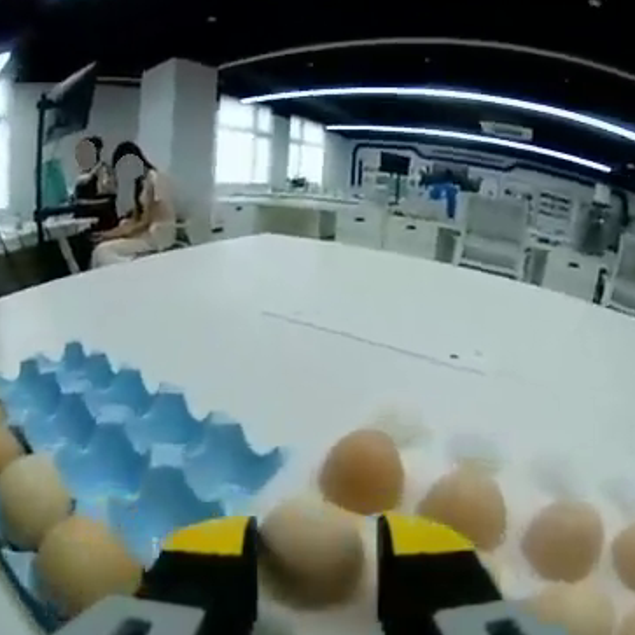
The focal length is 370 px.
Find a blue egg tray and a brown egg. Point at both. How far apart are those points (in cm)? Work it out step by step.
Blue egg tray: pixel (151, 469), depth ≈ 15.6 cm
Brown egg: pixel (361, 473), depth ≈ 15.5 cm
Gap across the image ≈ 9.9 cm
Depth gap = 15.6 − 15.5 = 0.1 cm
Distance = √(gap across the image² + depth gap²) = √(9.9² + 0.1²) = 9.9 cm
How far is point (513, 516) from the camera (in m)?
0.137
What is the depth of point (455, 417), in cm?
27.4
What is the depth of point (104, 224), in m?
1.969
